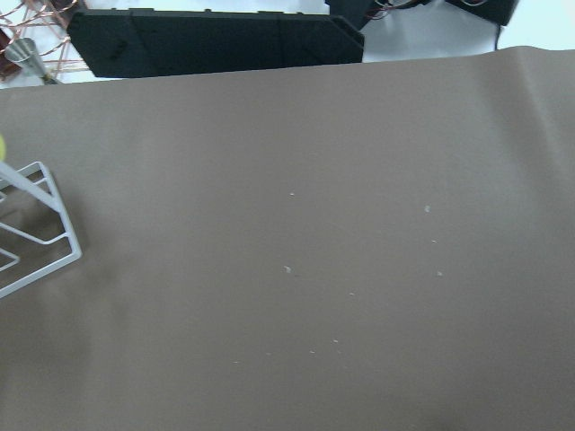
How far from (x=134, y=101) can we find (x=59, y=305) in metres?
0.258

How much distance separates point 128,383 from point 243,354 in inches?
4.47

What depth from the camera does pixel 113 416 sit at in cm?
39.1

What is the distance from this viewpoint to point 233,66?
57.9 centimetres

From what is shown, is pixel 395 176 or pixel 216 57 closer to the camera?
pixel 395 176

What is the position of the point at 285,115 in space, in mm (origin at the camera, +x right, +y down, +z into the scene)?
(-3, -124, 506)

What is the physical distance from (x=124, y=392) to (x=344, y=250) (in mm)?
256

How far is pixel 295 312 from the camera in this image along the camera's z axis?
418 millimetres

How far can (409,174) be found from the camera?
46.8 cm

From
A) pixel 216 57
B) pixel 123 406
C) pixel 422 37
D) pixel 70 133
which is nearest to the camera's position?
pixel 123 406

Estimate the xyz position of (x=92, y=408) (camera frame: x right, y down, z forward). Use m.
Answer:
(-0.185, 0.181, 0.395)

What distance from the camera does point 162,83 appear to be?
53.3 cm

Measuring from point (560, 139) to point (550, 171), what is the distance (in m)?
0.045

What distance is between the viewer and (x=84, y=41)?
22.13 inches

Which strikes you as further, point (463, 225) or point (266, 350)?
point (463, 225)

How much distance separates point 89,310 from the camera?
0.431 m

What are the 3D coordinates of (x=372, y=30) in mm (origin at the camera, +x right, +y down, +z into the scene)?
(137, -306, 680)

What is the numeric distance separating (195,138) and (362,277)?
0.832ft

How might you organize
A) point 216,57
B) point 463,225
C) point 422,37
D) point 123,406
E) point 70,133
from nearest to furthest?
1. point 123,406
2. point 463,225
3. point 70,133
4. point 216,57
5. point 422,37

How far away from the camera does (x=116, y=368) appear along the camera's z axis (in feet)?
1.337

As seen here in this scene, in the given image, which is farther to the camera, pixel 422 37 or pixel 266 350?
pixel 422 37

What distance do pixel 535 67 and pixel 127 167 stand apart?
509 millimetres

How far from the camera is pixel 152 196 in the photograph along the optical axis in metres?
0.475
